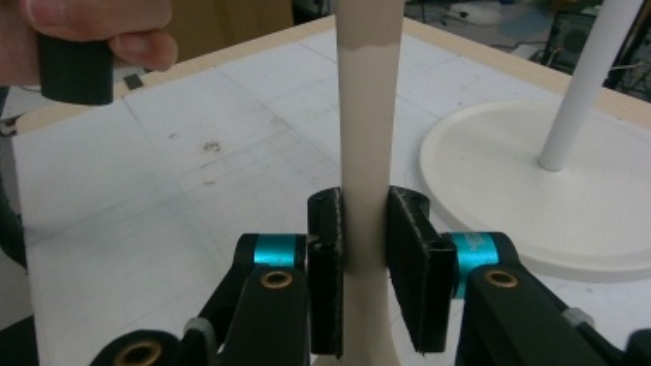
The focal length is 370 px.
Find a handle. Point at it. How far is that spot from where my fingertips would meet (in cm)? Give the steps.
Where the fingertips would meet: at (355, 227), depth ≈ 11.2 cm
Handle: at (74, 64), depth ≈ 13.4 cm
Ahead = object depth − fingertip depth = 13.4 − 11.2 = 2.2 cm
Right of the fingertips ≈ -10.0 cm
Down from the fingertips ≈ -5.8 cm
Distance = √(ahead² + right² + down²) = √(2.2² + (-10.0)² + (-5.8)²) = 11.8 cm
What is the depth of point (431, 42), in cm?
52.5
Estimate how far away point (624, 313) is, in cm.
22.0
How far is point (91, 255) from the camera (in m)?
0.281
